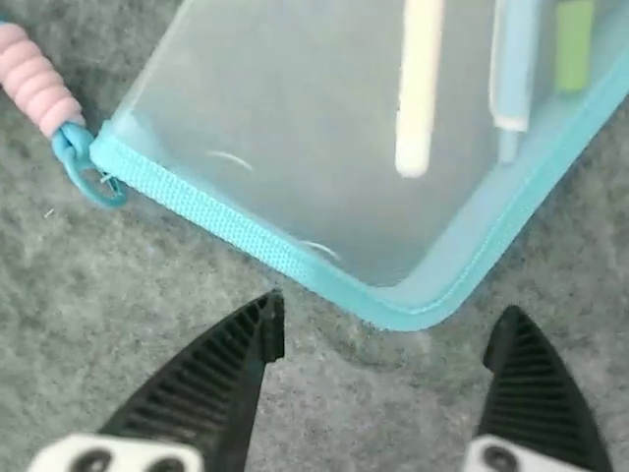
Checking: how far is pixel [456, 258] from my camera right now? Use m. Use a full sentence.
From the lens, pixel [456, 258] is about 0.166m away.
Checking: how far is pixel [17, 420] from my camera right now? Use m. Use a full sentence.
Pixel [17, 420] sits 0.176m from the camera.
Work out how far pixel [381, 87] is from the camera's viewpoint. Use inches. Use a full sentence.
Along the camera's viewing axis, pixel [381, 87] is 6.1in out.
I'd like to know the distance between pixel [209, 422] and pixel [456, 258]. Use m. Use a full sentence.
The direct distance between pixel [209, 422] and pixel [456, 258] works out to 0.112m.
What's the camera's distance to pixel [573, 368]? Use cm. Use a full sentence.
From where the picture was taken, pixel [573, 368] is about 18.1cm away.
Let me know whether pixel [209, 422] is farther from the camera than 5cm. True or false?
True.
